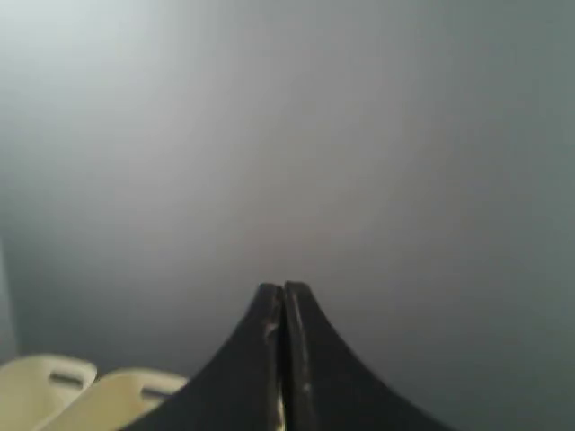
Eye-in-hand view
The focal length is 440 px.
How far is the surface at (94, 57) away from the dark wall seen at (287, 135)? Answer in cm.
38.1 centimeters
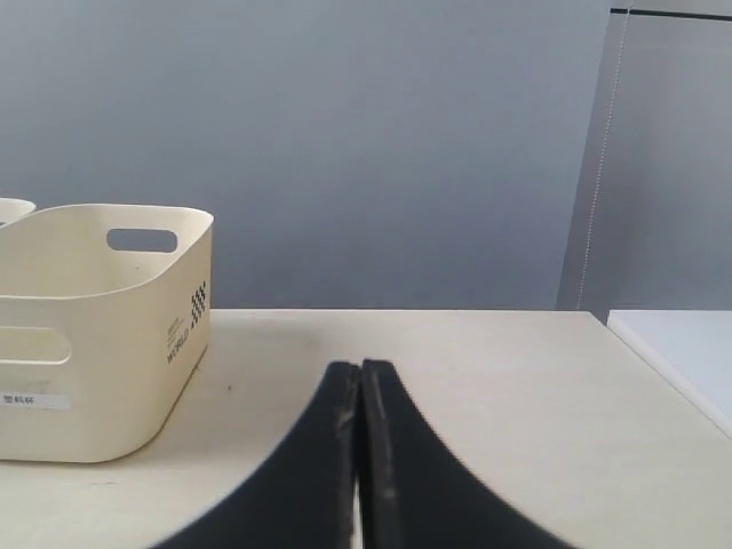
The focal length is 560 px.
How far is the cream bin seen at (104, 344) away from the small white label seen at (33, 400)? Answer in cm.
7.1 centimeters
